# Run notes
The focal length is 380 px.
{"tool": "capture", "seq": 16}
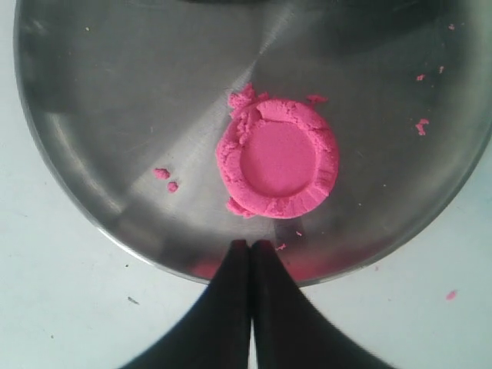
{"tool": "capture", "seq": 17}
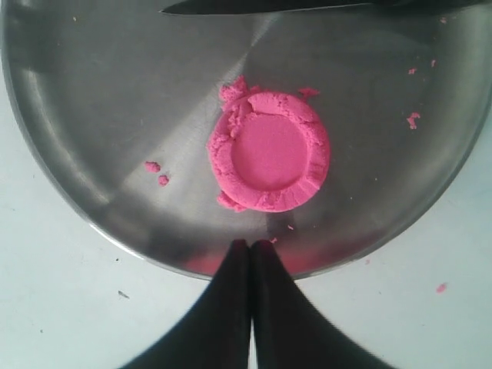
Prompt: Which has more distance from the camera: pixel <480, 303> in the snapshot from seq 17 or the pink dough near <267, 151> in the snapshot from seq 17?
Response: pixel <480, 303> in the snapshot from seq 17

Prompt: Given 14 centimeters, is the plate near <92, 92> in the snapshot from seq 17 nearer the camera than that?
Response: no

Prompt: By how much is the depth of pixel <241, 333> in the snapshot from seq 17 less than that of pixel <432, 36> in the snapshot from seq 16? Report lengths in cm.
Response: 13.8 centimeters

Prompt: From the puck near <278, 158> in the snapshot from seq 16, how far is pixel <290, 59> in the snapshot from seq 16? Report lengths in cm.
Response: approx. 6.0 centimeters

